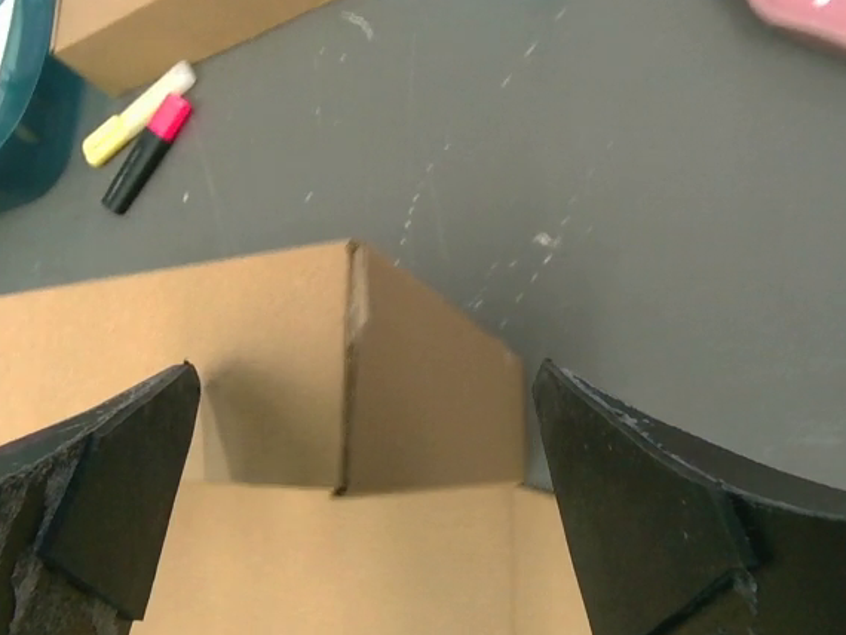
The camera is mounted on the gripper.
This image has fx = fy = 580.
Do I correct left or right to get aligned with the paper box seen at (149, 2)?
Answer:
Relative to the end effector, the paper box seen at (149, 2) falls on the left.
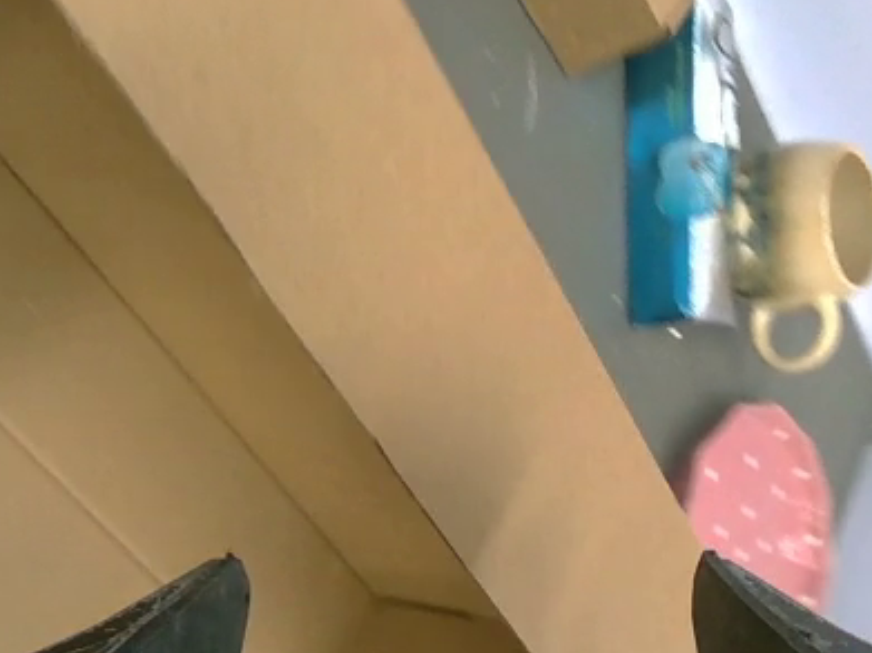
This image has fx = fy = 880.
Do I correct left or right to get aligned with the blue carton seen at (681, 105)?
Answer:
Relative to the end effector, the blue carton seen at (681, 105) falls on the right.
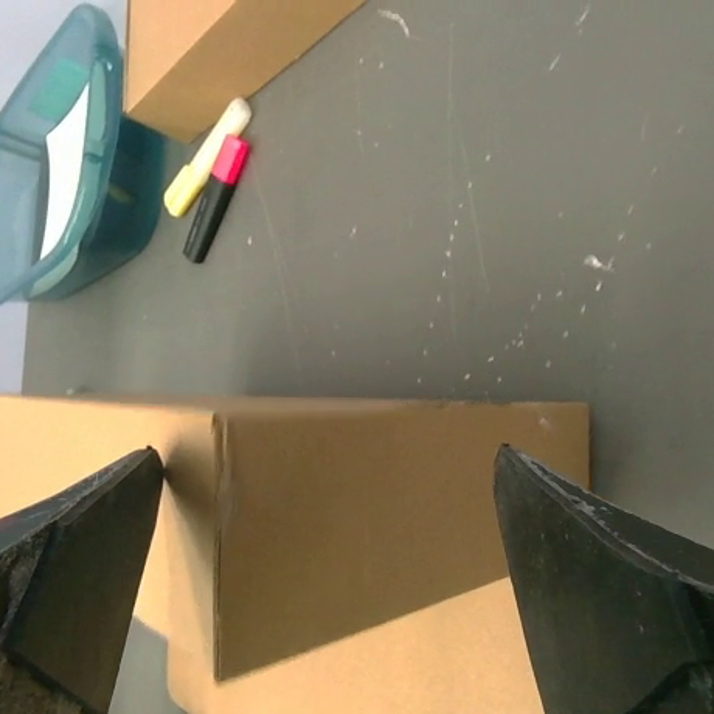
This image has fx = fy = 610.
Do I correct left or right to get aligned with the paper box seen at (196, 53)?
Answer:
Relative to the end effector, the paper box seen at (196, 53) falls on the left.
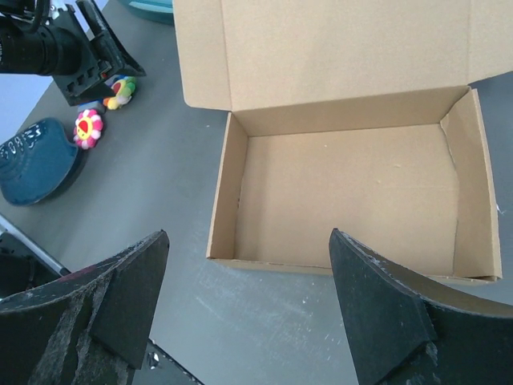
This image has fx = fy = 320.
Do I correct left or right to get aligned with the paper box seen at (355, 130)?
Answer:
Relative to the end effector, the paper box seen at (355, 130) falls on the right.
